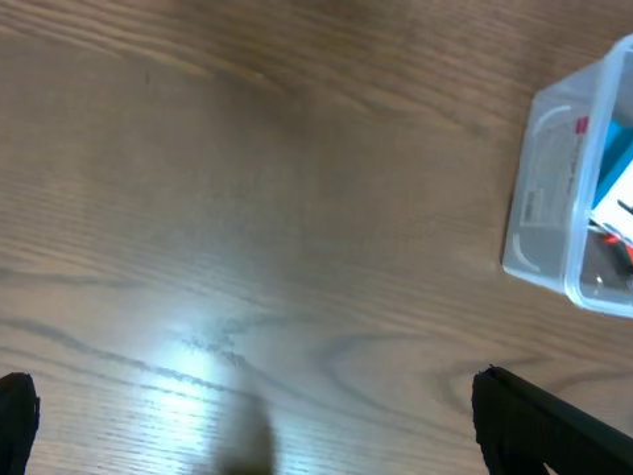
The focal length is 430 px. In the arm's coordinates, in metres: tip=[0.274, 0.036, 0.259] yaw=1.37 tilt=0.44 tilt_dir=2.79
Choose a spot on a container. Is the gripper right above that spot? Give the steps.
Container: pixel (628, 90)
Going straight down, the gripper lands at: (244, 274)
Error right in the image ≈ 0.311 m
Error up in the image ≈ 0.157 m
Image right, in the arm's axes = (cos(yaw), sin(yaw)) = (cos(1.37), sin(1.37)) = (0.199, 0.980)
Image up, in the arm's axes = (-sin(yaw), cos(yaw)) = (-0.980, 0.199)
Move = error right * image right + error up * image up = 0.311 * (0.199, 0.980) + 0.157 * (-0.980, 0.199) = (-0.092, 0.336) m
New position = tip + move = (0.274, 0.036) + (-0.092, 0.336) = (0.182, 0.372) m
Length of the move = sqrt((-0.092)^2 + 0.336^2) = 0.348 m
Lined up (within 0.02 m)? 0.348 >= 0.02, so no
